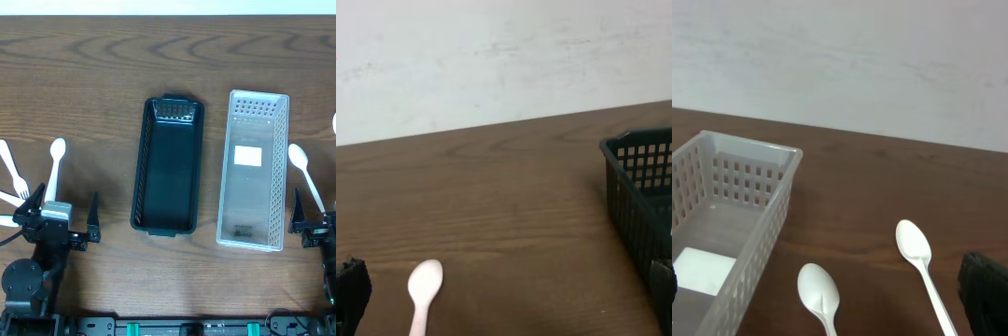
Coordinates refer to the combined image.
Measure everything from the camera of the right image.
With respect to the gripper tips, the lateral displacement of the white basket at (x=692, y=232) is 5.1 in to the left.
The white basket at (x=692, y=232) lies ahead of the gripper tips, along the gripper axis, by 7.8 in.
